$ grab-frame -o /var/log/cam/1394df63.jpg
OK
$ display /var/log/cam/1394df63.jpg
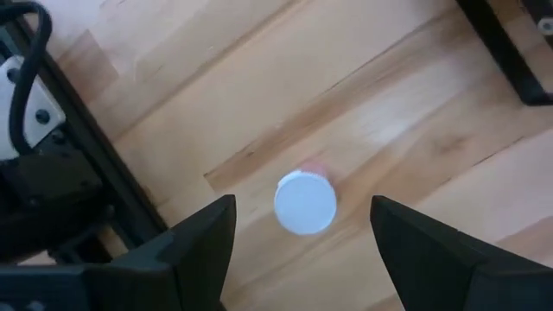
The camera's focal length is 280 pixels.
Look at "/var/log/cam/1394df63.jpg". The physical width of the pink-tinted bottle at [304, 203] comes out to 1.1 inches.
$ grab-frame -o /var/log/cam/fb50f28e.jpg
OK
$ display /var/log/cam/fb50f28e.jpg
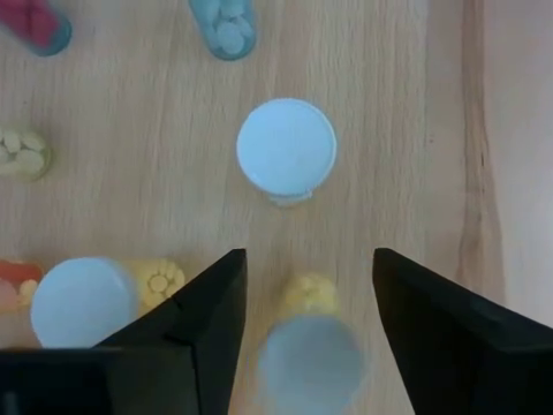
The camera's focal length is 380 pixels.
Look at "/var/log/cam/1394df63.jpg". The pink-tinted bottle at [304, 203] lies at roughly 4.7 inches from the camera.
